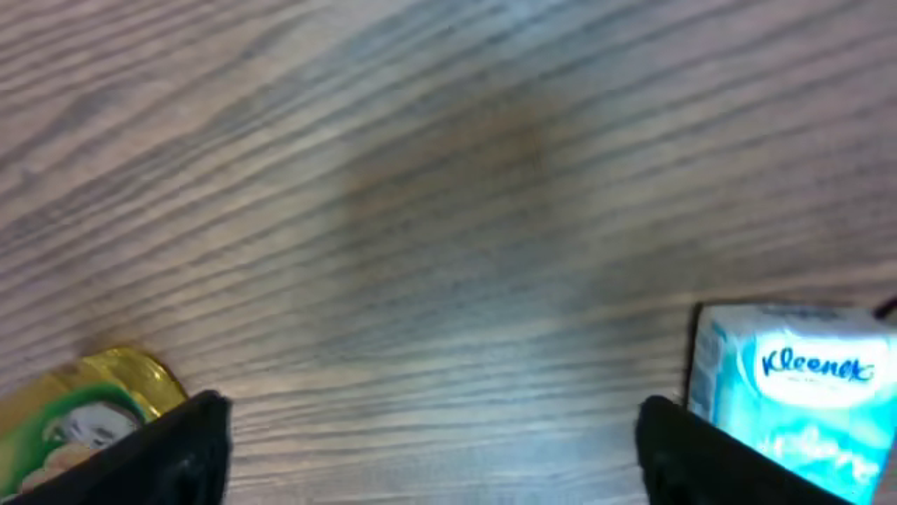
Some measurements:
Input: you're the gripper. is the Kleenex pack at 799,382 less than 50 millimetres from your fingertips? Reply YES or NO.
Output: NO
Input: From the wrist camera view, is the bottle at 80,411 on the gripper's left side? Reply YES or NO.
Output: YES
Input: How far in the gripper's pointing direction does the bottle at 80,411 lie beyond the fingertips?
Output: around 46 millimetres
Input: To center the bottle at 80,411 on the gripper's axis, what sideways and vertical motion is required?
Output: left 126 millimetres, down 44 millimetres
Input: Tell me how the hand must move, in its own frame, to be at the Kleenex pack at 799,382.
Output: right 108 millimetres, down 23 millimetres, forward 37 millimetres
